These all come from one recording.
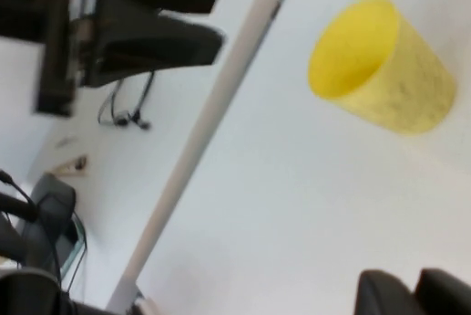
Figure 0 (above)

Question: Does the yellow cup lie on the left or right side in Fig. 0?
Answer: Right.

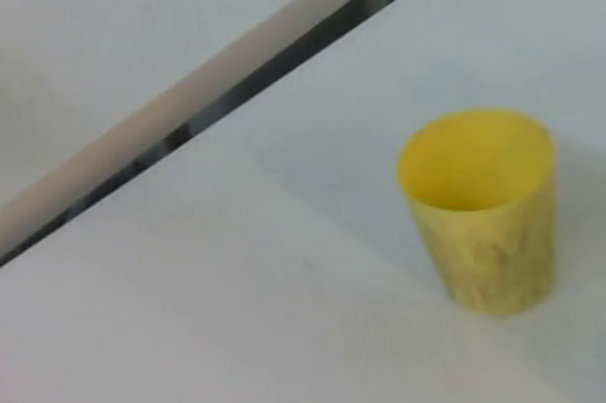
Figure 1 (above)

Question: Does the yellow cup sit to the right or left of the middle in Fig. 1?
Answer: Right.

